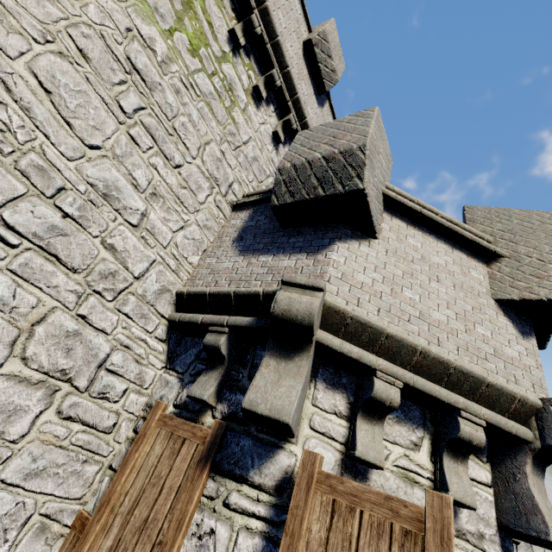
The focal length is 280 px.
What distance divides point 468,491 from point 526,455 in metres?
0.92

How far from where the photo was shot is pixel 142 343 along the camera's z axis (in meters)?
3.68

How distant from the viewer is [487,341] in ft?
11.6

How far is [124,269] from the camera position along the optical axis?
3504 mm

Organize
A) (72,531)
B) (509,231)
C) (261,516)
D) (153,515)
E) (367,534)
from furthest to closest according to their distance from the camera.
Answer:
(509,231) > (72,531) > (153,515) > (261,516) > (367,534)

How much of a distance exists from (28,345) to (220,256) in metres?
2.50

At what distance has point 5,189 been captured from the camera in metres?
2.58

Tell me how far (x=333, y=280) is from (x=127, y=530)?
10.7 feet

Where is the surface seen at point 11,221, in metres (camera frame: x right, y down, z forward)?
(-2.50, -0.52, 2.61)

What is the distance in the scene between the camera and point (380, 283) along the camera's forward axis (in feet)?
11.3

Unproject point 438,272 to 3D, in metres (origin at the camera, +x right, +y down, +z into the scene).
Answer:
(2.29, -0.04, 3.89)

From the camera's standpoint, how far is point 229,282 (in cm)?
387

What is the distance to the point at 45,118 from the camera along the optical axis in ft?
9.36

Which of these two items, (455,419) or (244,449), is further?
(455,419)

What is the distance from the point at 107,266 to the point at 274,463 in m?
2.86

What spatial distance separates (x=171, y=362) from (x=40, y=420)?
1509 millimetres

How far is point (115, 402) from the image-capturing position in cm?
336

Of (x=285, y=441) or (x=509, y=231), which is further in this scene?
(x=509, y=231)

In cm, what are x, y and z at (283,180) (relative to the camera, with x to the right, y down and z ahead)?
(11, -138, 400)

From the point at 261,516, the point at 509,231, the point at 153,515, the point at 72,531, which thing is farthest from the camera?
the point at 509,231

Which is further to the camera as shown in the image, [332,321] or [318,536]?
[332,321]

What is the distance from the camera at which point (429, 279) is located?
3754 mm

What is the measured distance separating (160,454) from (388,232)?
158 inches
